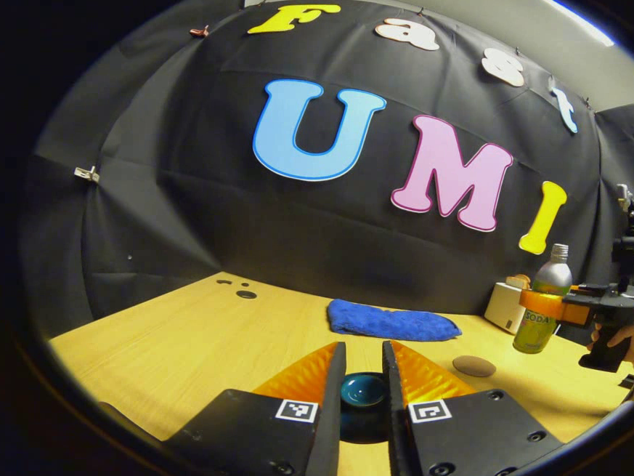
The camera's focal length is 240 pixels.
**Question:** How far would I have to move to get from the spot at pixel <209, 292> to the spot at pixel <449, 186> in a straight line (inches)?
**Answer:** ~28.7 inches

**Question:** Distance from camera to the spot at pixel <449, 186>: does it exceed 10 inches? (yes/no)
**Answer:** yes

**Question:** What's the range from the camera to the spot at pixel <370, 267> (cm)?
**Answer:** ~64.2 centimetres

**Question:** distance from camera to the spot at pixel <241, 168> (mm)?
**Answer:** ~581 millimetres

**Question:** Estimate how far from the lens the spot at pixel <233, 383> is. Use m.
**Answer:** ~0.234 metres

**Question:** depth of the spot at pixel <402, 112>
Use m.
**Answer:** ~0.532 metres

